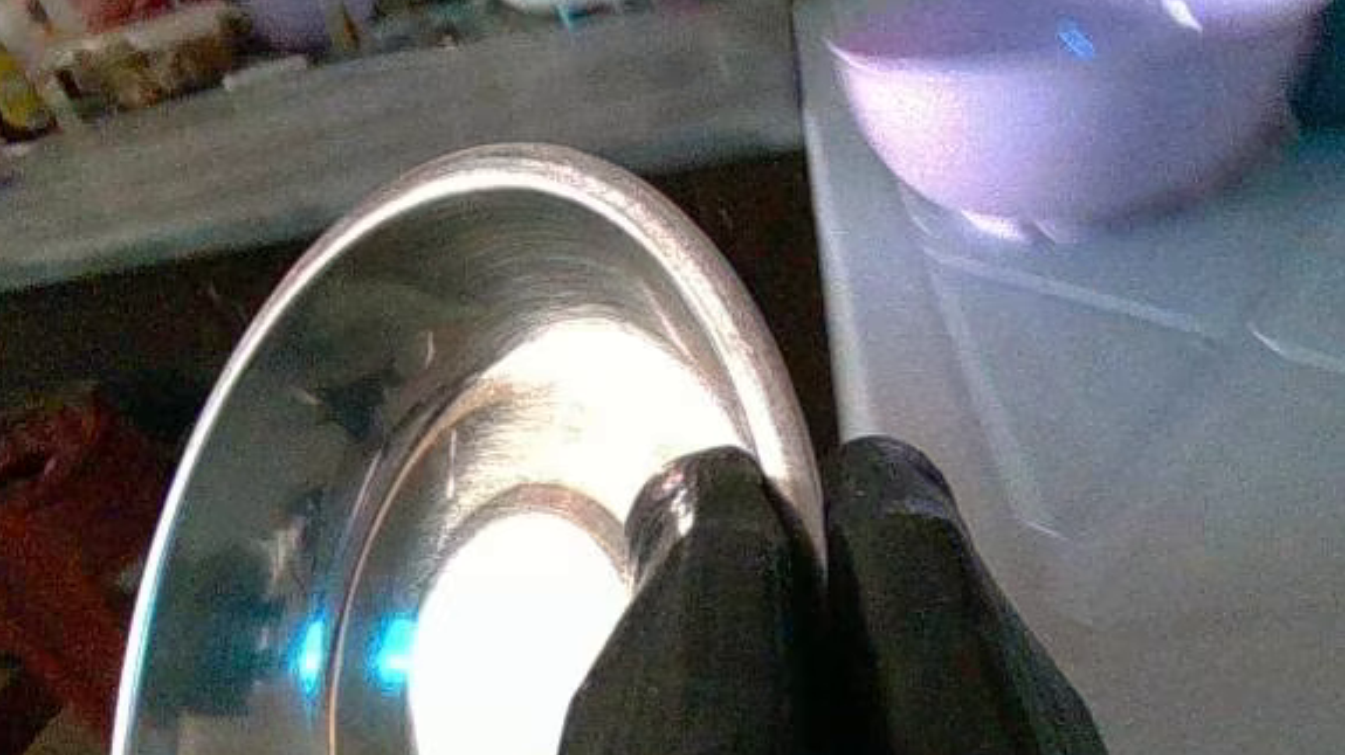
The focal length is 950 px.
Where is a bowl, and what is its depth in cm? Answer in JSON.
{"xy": [1049, 106], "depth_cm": 23.3}
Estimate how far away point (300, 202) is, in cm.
54.8
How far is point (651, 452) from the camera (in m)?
0.14
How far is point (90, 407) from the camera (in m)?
0.90
